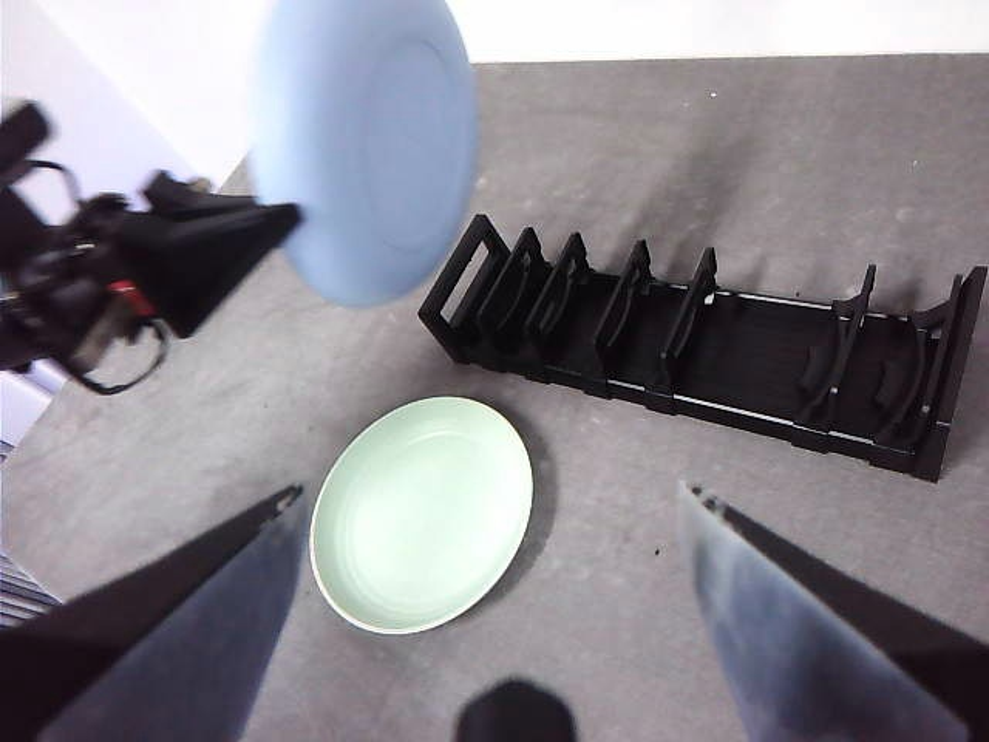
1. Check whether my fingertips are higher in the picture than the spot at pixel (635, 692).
yes
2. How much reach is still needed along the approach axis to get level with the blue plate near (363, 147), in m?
0.28 m
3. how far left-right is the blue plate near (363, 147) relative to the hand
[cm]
8 cm to the left
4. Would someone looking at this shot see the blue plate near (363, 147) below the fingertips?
no
